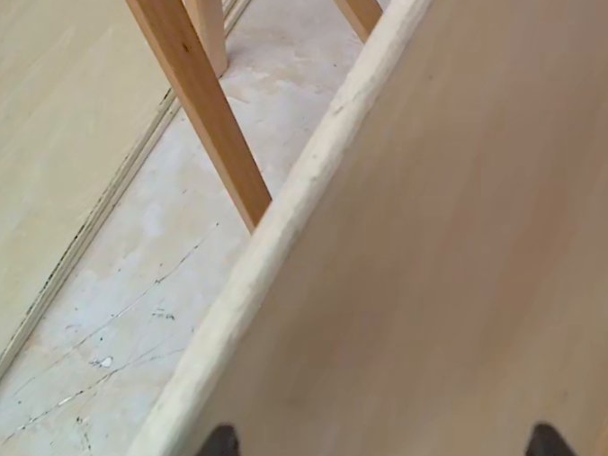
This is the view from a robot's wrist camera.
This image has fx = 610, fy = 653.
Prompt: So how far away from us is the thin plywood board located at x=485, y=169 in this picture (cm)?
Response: Approx. 15.9 cm.

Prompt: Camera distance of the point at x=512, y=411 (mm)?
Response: Approx. 221 mm.

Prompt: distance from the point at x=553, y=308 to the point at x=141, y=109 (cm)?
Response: Approx. 36.1 cm.

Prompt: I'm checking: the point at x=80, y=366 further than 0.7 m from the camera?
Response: No.

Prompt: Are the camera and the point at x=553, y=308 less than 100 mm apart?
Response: No.

